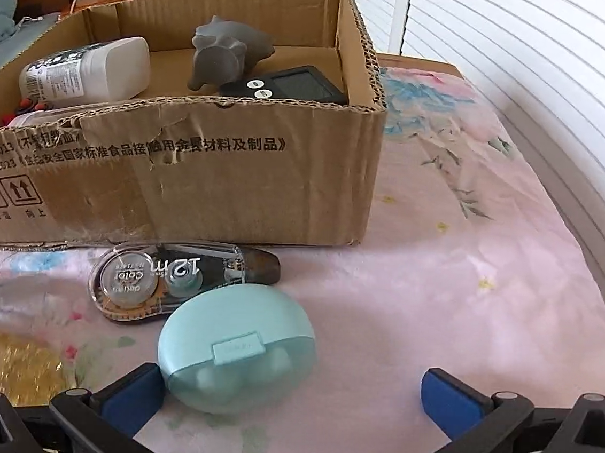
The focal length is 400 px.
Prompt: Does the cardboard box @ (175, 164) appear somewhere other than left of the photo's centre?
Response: no

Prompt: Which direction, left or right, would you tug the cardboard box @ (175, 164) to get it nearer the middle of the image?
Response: right

